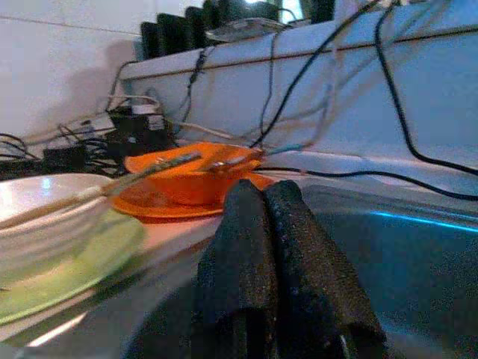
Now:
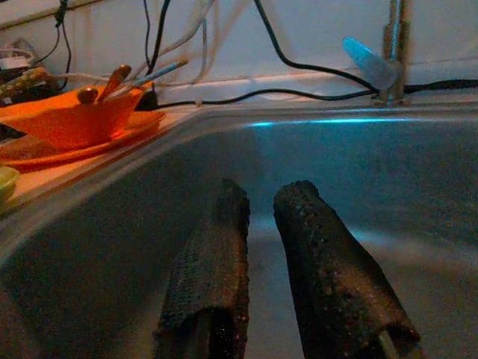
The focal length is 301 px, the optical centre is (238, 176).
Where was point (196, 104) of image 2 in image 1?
[300, 172]
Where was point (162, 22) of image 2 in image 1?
[286, 95]
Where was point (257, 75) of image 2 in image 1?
[372, 155]
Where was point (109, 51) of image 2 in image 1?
[224, 109]
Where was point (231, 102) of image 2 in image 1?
[337, 176]
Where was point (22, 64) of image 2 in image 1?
[150, 111]
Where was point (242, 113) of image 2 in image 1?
[353, 195]
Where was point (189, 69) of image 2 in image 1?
[299, 136]
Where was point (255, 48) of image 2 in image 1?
[375, 129]
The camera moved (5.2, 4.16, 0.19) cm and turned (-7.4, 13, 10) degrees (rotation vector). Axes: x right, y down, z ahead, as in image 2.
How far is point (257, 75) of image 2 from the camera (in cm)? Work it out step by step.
Match in image 1: (372, 155)
Lens distortion: small
Without the rotation = (372, 155) rotated by (7.4, -13, -10) degrees = (290, 102)
Parallax in x = 290 - 257 = 33 px
Pixels from centre = 290 - 238 = 52 px
Depth = (focal length * move right - pixels from centre * move ahead) / parallax = (301 * 5.2 - 52 * 0.19) / 33 = (1565.2 - 9.88) / 33 = 1555.32 / 33 = 47.1 cm
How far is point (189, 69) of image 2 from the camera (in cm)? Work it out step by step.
Match in image 1: (299, 136)
Lens distortion: small
Without the rotation = (299, 136) rotated by (7.4, -13, -10) degrees = (220, 92)
Parallax in x = 220 - 189 = 31 px
Pixels from centre = 220 - 238 = -18 px
Depth = (focal length * move right - pixels from centre * move ahead) / parallax = (301 * 5.2 - (-18) * 0.19) / 31 = (1565.2 - (-3.42)) / 31 = 1568.62 / 31 = 50.6 cm
